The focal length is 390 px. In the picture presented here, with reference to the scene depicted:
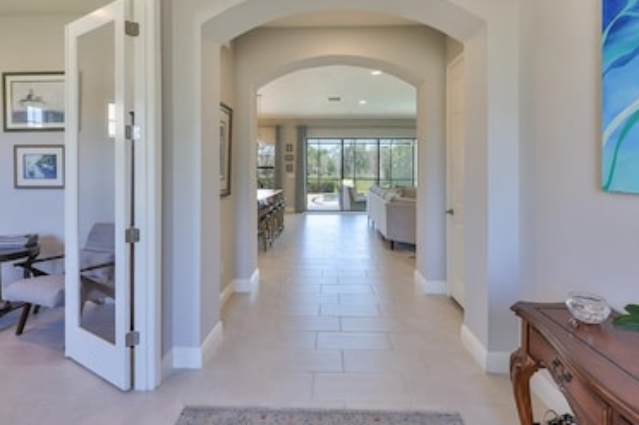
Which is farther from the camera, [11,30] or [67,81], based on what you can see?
[11,30]

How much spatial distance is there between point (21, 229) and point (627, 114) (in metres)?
4.88

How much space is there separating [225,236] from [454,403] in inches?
102

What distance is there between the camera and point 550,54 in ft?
7.17

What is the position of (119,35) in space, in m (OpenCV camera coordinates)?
(-1.20, -1.07, 2.22)

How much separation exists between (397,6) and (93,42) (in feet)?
6.81

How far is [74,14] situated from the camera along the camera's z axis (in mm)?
3628

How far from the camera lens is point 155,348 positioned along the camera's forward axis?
2.43m

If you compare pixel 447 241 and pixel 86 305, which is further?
pixel 447 241

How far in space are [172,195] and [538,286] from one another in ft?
7.68

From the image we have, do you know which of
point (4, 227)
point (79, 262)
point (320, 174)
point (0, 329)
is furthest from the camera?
point (320, 174)

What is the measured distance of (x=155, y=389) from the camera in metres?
2.44

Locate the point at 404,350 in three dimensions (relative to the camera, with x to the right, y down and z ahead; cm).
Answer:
(61, 99, 303)

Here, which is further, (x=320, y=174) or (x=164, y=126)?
(x=320, y=174)

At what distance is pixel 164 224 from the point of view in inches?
98.7

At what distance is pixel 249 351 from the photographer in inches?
116

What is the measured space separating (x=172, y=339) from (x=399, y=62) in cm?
333

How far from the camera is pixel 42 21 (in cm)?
365

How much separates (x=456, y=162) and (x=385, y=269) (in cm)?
205

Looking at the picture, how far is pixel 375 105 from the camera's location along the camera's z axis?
946 centimetres

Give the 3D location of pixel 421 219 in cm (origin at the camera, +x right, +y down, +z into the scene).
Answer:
(114, 5, 457)

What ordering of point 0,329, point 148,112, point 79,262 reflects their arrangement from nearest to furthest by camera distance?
1. point 148,112
2. point 79,262
3. point 0,329

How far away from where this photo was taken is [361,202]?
12466mm
